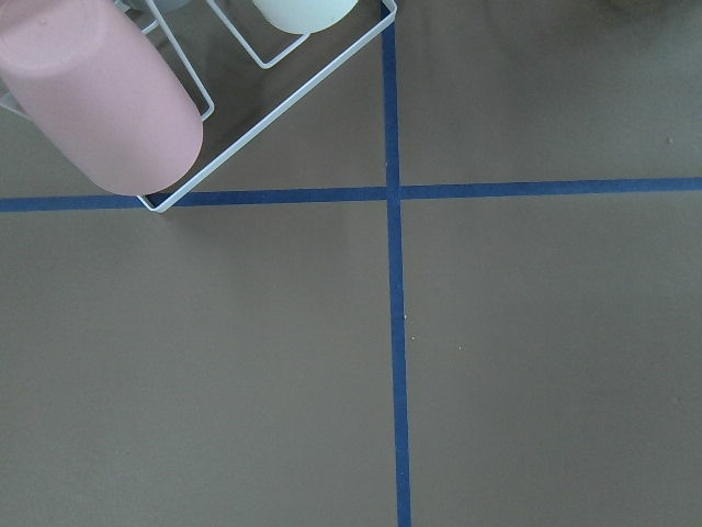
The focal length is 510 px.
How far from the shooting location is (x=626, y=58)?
1.229 feet

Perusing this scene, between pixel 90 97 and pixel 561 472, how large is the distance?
1.263 ft

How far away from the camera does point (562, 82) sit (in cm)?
37.4

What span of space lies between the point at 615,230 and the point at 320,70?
0.246 meters

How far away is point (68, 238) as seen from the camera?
368mm

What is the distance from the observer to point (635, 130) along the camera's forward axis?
0.375 m

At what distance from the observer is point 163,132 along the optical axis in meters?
0.273

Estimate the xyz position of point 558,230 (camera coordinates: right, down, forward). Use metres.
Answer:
(0.152, -0.027, 0.375)

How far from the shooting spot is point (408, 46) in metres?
0.372

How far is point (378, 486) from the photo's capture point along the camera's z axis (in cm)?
37.4

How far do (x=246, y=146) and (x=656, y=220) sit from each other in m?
0.306

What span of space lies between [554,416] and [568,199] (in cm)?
16.0

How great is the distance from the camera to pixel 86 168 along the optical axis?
276 millimetres

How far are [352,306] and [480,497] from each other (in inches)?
6.68

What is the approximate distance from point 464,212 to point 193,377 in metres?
0.231

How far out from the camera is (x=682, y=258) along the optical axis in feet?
1.236

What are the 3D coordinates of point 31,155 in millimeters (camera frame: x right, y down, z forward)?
(-231, -80, 367)

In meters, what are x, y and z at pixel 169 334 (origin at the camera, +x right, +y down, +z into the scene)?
(-0.132, 0.049, 0.370)
